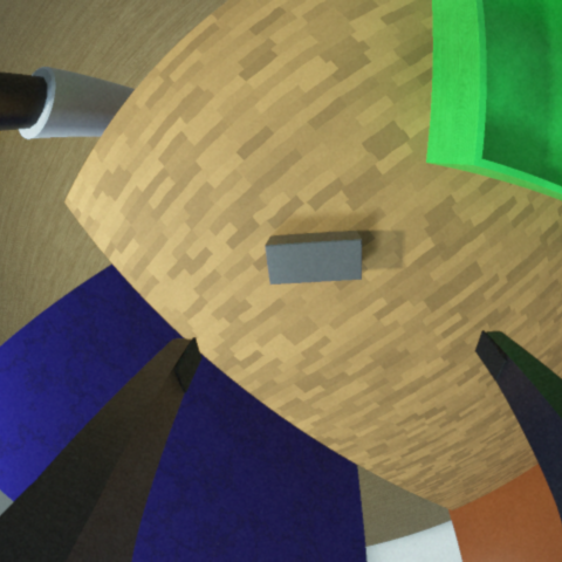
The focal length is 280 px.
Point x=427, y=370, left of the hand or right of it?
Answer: Should be right.
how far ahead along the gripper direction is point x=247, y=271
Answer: It's 6.7 in.
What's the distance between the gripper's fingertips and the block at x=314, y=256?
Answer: It measures 5.5 in.
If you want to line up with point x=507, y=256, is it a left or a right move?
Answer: I'd say right.
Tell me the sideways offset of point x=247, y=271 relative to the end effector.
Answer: 2.8 in to the left, approximately.
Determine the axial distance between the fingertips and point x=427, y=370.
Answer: Roughly 6.5 in ahead of the tips.
